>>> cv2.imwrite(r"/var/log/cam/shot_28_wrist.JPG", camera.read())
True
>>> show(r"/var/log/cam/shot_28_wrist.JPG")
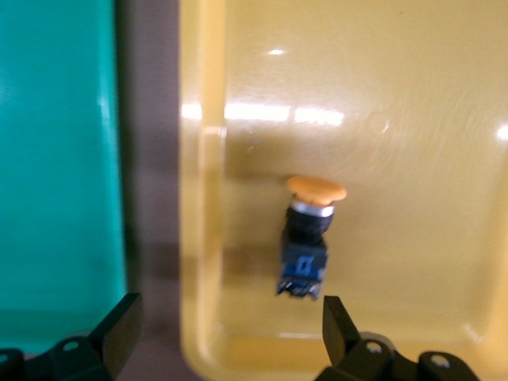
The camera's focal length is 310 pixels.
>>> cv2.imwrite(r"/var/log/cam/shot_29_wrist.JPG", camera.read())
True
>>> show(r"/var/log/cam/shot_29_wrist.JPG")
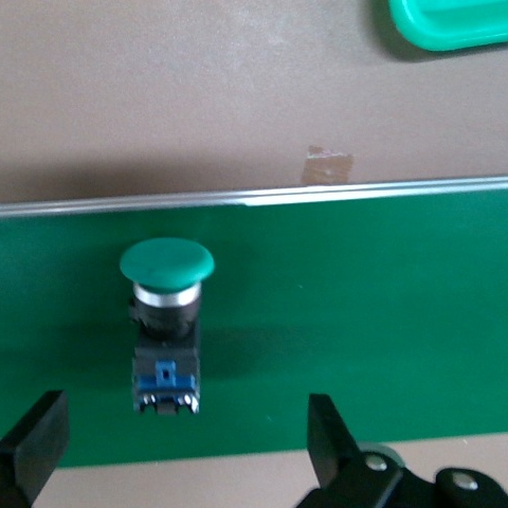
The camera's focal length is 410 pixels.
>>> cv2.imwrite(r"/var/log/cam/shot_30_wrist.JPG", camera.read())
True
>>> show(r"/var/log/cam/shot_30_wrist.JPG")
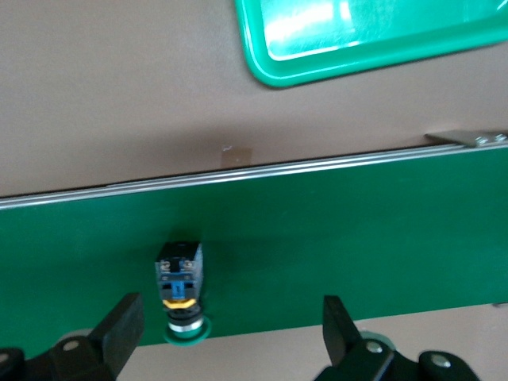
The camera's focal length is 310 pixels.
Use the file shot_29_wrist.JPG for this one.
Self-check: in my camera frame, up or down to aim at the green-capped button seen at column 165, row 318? up
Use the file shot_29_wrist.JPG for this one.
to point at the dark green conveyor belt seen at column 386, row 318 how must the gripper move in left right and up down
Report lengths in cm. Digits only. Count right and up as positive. +9.7, +2.2
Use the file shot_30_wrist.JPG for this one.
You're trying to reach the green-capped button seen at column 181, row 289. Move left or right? left
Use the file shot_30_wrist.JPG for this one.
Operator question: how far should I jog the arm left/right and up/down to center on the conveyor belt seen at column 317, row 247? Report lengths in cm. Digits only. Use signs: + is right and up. +6.3, +0.3
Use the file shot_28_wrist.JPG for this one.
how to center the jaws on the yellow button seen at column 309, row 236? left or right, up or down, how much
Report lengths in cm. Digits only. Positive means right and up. +4.6, +2.6
